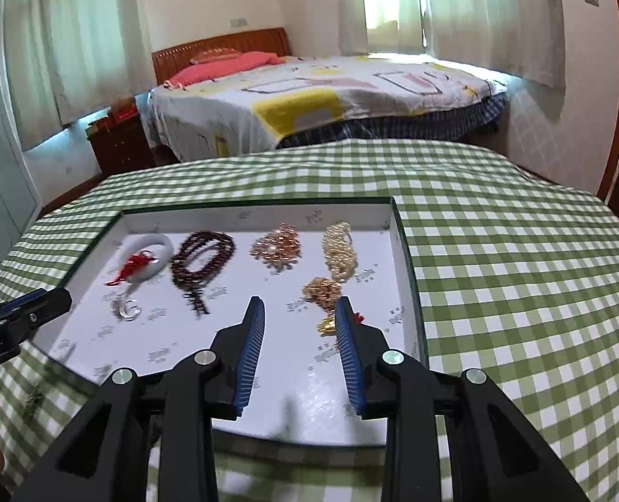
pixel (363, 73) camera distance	865 mm.
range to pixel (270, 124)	527 mm.
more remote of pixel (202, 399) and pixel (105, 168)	Pixel (105, 168).
